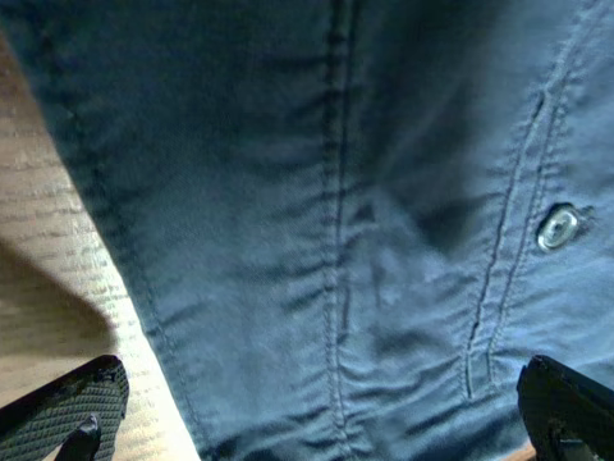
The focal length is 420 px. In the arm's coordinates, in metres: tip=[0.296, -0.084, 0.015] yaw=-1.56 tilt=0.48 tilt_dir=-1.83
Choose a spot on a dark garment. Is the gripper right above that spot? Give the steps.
Dark garment: pixel (329, 153)
Spot straight below the gripper: (301, 342)
Error right in the picture ≈ 0.009 m
Error up in the picture ≈ 0.047 m
Picture right, in the arm's axes = (cos(yaw), sin(yaw)) = (cos(-1.56), sin(-1.56)) = (0.011, -1.000)
Picture up, in the arm's axes = (-sin(yaw), cos(yaw)) = (1.000, 0.011)
Move = error right × picture right + error up × picture up = 0.009 × (0.011, -1.000) + 0.047 × (1.000, 0.011) = (0.047, -0.008) m
Target = tip + move = (0.296, -0.084) + (0.047, -0.008) = (0.343, -0.092) m
Distance to move = √(0.047² + (-0.008)²) = 0.048 m
Lined up (within 0.02 m)? 0.048 ≥ 0.02, so no
